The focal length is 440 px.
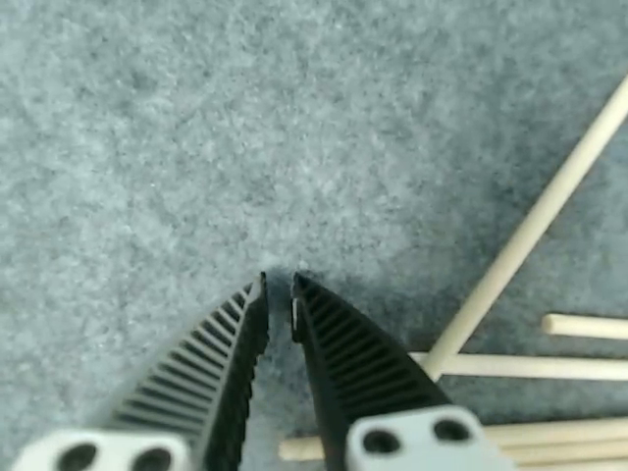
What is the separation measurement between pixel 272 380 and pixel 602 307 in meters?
0.093

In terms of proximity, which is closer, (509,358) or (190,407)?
(190,407)

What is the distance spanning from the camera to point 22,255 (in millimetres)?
117

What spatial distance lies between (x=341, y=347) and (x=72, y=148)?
0.276ft

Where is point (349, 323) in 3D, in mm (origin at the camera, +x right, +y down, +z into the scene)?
(9, 20, 104)

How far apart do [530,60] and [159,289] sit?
0.114 metres

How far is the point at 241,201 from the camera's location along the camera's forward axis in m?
0.117

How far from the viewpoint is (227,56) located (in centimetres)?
11.2

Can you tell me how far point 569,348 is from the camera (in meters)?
0.124

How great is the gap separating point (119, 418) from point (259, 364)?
50mm

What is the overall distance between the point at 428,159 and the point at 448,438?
69mm

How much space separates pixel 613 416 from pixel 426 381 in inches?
3.17

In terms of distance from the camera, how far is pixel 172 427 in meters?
0.074

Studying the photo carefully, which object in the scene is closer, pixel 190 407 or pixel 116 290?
pixel 190 407

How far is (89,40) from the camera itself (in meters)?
0.111

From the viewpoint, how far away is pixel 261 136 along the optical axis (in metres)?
0.115

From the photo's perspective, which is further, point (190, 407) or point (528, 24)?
point (528, 24)

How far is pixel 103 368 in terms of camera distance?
0.121m

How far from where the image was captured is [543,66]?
11.5 cm

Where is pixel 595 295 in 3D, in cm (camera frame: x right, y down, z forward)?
(7.8, 1.6, 12.2)

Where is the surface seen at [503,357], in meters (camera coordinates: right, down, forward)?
(0.053, 0.033, 0.122)
